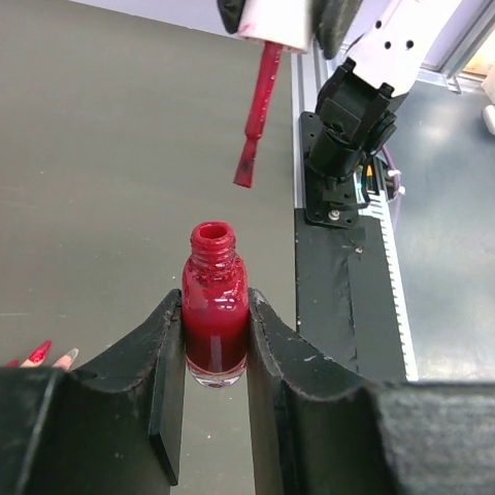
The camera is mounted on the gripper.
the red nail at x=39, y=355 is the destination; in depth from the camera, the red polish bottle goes farther
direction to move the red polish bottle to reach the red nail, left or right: left
